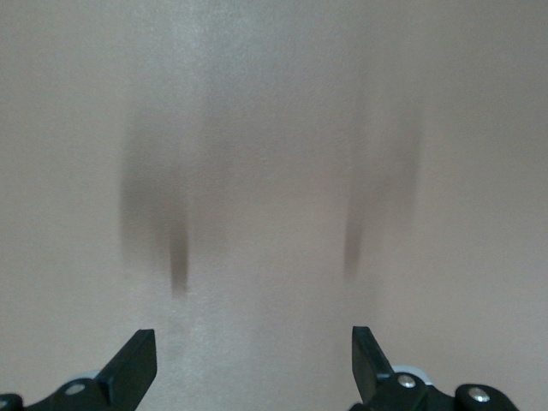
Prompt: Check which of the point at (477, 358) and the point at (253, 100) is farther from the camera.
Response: The point at (477, 358) lies farther out.

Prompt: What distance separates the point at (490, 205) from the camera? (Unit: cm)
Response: The camera is 18.2 cm from the point at (490, 205).

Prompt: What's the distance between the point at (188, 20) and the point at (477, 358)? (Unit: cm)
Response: Somewhere around 24.2 cm.

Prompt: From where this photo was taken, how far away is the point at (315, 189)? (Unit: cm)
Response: That's 17.1 cm.

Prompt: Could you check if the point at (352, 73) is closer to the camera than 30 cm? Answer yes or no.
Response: Yes

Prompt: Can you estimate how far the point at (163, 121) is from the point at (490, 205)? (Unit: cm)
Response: Straight line: 17.9 cm.

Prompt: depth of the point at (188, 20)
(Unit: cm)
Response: About 15.3 cm from the camera.

